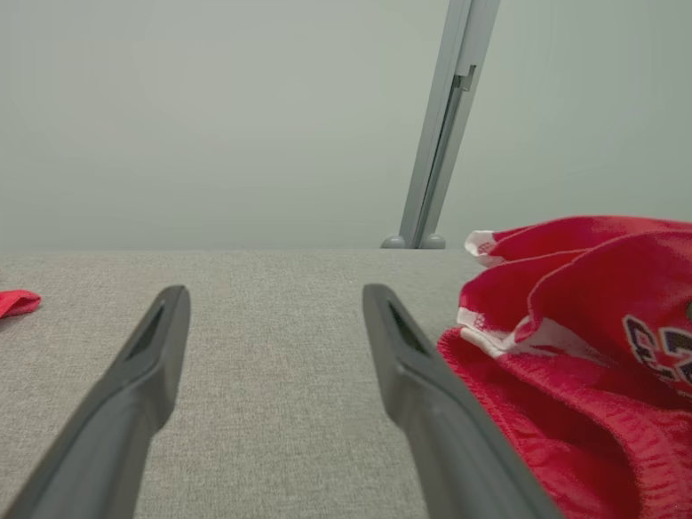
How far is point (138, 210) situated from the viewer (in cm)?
60.9

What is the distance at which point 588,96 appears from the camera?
0.694 meters

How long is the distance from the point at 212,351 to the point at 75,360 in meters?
0.078

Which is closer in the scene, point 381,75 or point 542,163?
point 381,75

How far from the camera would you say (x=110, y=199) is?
592 mm

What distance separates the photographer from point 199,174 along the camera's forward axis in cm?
60.7

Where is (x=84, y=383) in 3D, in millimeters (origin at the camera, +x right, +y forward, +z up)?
(-138, 212, -66)

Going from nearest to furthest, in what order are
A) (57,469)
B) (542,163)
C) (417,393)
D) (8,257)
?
(57,469), (417,393), (8,257), (542,163)

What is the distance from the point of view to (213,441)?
0.643 feet

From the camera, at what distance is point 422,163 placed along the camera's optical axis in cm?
68.5

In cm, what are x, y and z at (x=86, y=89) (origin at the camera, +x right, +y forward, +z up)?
(-33.1, 51.8, 22.0)

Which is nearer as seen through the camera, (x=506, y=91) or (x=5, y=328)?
(x=5, y=328)

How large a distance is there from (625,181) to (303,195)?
0.546 meters

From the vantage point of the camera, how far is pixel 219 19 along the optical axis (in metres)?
0.521

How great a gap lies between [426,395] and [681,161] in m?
0.912

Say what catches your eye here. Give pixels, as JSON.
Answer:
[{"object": "gathered waistband", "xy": [544, 426]}, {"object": "printed number", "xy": [691, 354]}]

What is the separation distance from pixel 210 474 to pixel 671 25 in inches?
32.62

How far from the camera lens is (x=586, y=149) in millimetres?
739
